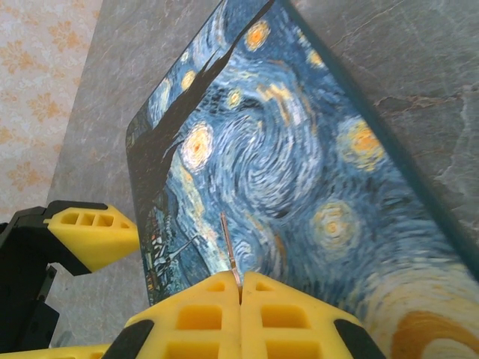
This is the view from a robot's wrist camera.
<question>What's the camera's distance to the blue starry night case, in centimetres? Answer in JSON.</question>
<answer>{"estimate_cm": 11.3}</answer>
